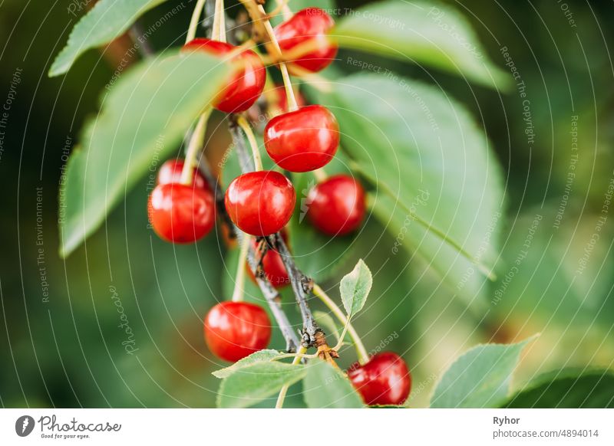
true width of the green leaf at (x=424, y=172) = 4.4 cm
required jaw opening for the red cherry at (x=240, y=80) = 2.0 cm
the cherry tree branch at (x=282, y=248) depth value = 25.3 cm
